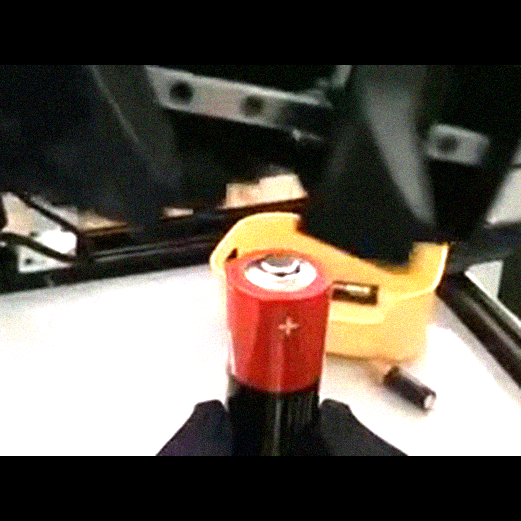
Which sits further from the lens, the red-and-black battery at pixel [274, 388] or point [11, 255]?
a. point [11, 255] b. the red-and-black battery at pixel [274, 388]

a. point [11, 255]

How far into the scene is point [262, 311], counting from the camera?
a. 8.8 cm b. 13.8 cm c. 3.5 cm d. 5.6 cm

a. 8.8 cm

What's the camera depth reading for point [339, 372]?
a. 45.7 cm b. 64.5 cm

a. 45.7 cm

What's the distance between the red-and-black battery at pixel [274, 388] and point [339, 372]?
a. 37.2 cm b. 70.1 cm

a. 37.2 cm

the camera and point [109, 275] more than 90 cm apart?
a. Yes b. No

b. No

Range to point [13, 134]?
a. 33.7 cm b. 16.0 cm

b. 16.0 cm

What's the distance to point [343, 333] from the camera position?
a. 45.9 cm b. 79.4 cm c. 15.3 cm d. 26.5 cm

a. 45.9 cm

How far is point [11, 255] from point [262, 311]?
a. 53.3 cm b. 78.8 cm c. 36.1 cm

a. 53.3 cm

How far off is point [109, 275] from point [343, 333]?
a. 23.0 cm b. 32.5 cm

a. 23.0 cm

